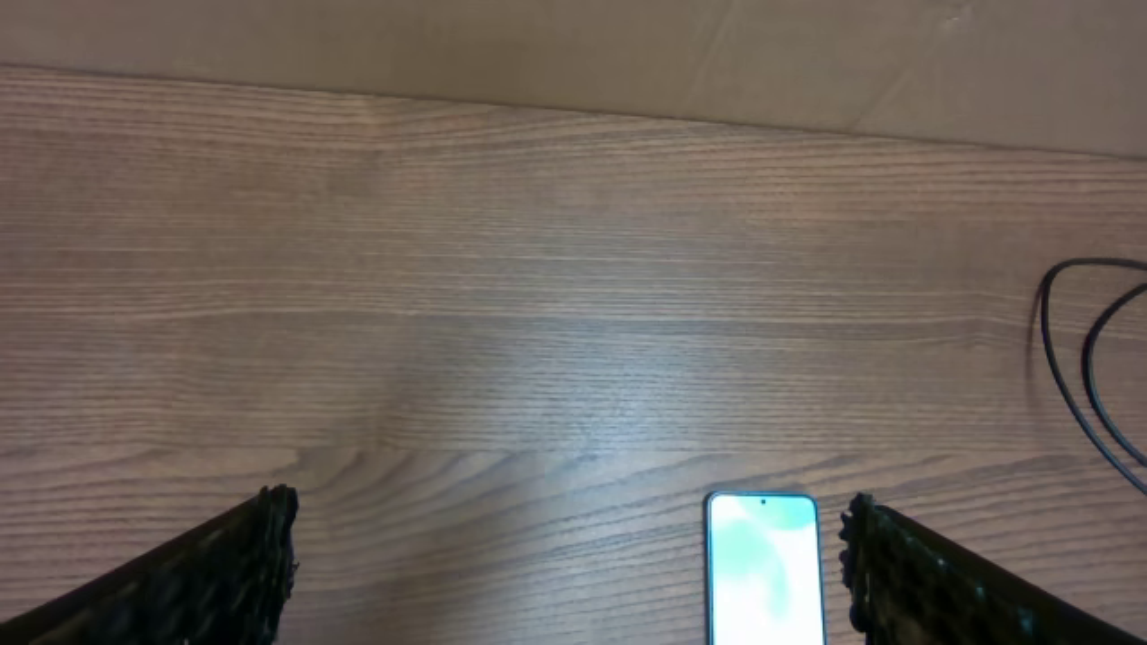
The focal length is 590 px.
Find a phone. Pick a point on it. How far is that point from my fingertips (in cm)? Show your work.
Where the fingertips would meet: at (569, 529), depth: about 9.5 cm
Phone: at (762, 525), depth: about 37.8 cm
Ahead = object depth - fingertip depth = 37.8 - 9.5 = 28.3 cm
Right of the fingertips: about 12.3 cm
Down from the fingertips: about 9.8 cm
Distance = sqrt(ahead^2 + right^2 + down^2) = sqrt(28.3^2 + 12.3^2 + 9.8^2) = 32.4 cm
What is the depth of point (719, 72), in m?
0.408
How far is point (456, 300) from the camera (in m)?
0.398
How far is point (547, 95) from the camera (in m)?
0.432
